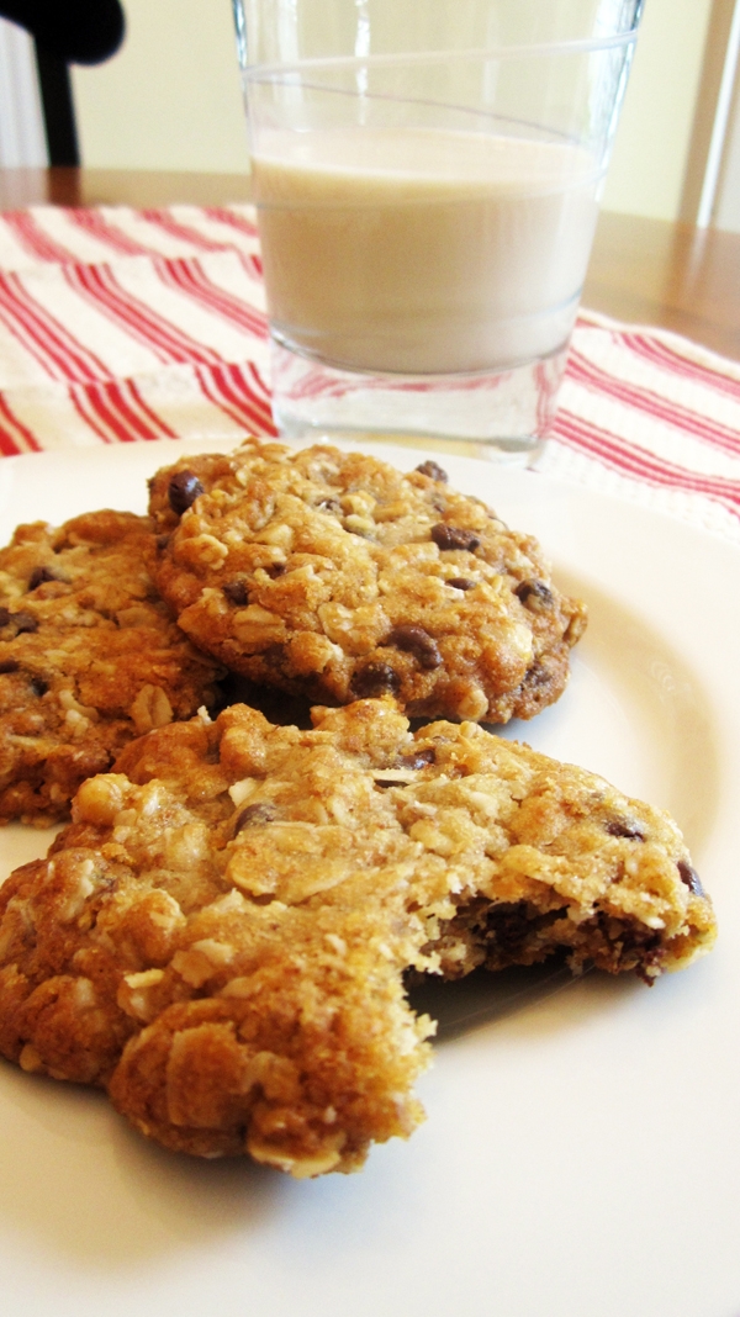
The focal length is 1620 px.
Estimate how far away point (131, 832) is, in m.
0.231
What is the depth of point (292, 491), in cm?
28.7
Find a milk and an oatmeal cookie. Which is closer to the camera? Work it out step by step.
Milk: at (422, 247), depth: about 33.3 cm
Oatmeal cookie: at (359, 582), depth: about 27.2 cm
Compare the depths: 27.2 < 33.3
Answer: oatmeal cookie
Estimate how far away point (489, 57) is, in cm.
33.2
